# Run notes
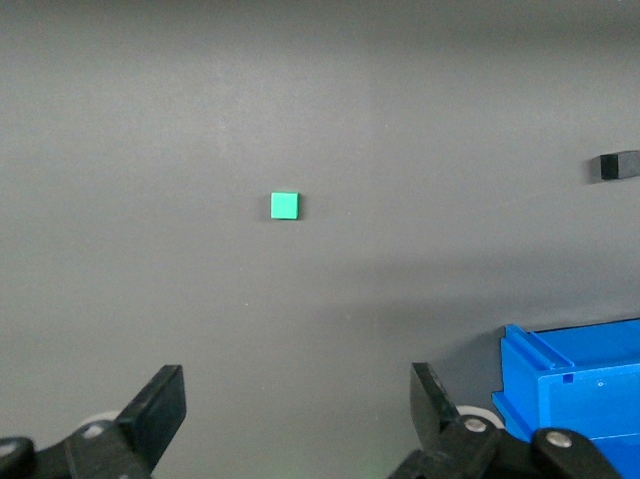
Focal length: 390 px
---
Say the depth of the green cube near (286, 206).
21 inches
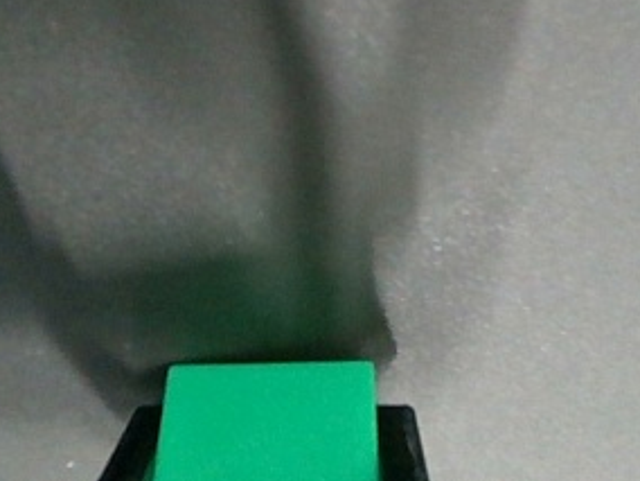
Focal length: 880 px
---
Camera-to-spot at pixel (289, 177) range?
5 inches
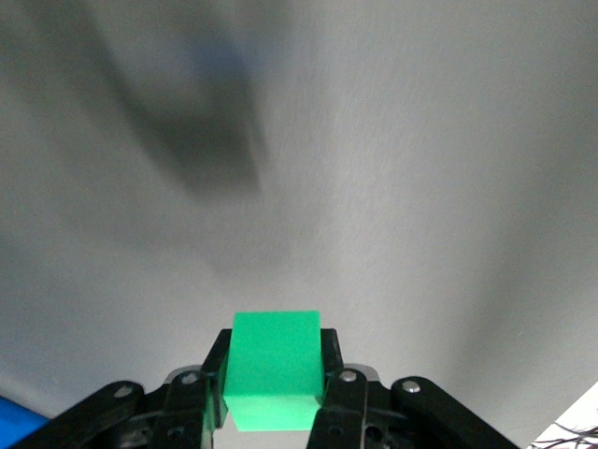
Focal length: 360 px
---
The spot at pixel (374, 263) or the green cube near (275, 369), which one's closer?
the green cube near (275, 369)
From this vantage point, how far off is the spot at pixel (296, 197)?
8 inches
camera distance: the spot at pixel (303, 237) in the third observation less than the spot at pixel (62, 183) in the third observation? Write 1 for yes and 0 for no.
0
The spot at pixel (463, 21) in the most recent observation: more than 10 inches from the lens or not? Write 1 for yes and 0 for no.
0
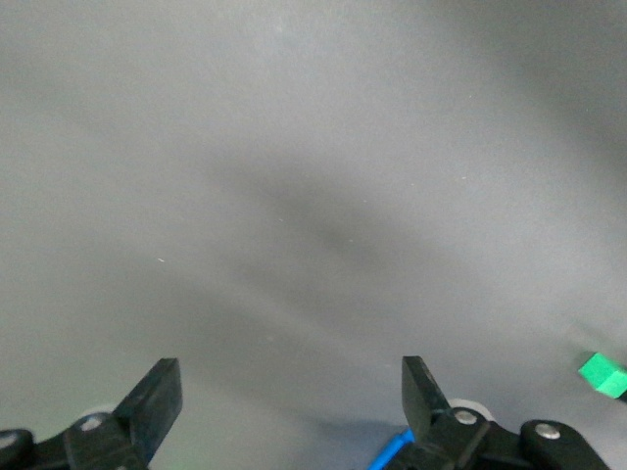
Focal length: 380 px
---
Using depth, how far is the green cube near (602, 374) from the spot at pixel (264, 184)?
19 inches
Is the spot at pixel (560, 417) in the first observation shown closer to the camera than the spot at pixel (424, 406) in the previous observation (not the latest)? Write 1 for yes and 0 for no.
0
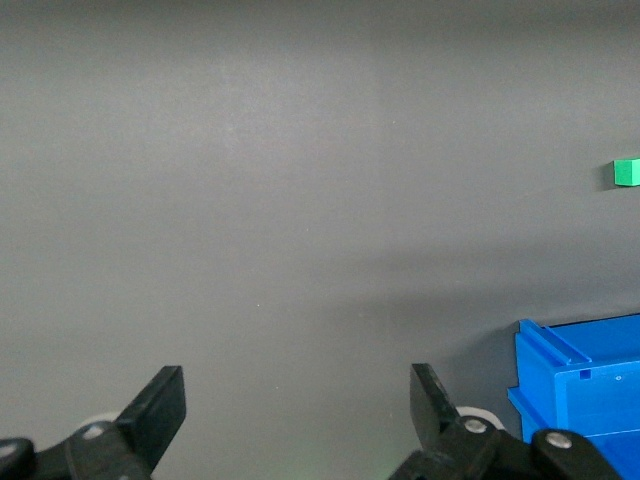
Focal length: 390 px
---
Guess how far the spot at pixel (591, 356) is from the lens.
19 inches
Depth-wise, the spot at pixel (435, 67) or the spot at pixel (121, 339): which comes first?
the spot at pixel (435, 67)
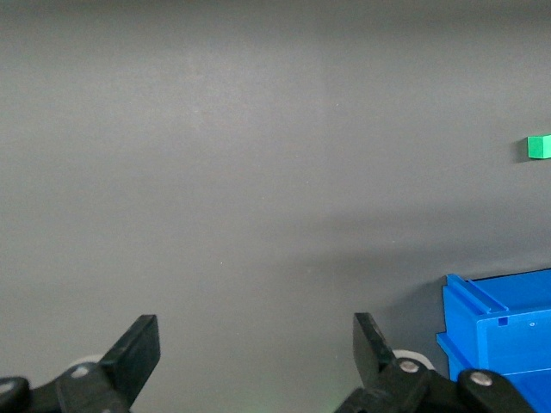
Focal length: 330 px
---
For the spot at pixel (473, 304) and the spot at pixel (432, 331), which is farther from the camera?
the spot at pixel (432, 331)
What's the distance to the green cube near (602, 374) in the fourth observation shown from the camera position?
19 inches
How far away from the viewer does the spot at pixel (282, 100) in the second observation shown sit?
4 inches
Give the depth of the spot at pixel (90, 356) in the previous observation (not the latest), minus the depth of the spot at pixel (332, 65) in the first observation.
4 inches
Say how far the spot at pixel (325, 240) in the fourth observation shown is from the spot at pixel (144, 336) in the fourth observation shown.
10 inches
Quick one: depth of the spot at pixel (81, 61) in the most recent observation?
21 inches
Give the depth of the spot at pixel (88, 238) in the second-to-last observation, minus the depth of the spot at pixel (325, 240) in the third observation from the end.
7 inches
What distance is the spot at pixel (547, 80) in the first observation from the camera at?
21 inches
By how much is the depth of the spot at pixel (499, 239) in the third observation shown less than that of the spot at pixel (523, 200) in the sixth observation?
13 inches
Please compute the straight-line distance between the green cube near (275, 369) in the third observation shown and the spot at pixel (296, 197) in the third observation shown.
4 inches
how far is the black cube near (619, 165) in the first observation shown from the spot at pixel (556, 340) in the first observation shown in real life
10 inches
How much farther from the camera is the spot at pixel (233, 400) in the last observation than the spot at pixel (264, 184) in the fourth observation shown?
11 inches
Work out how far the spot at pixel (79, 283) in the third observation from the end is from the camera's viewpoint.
17 inches
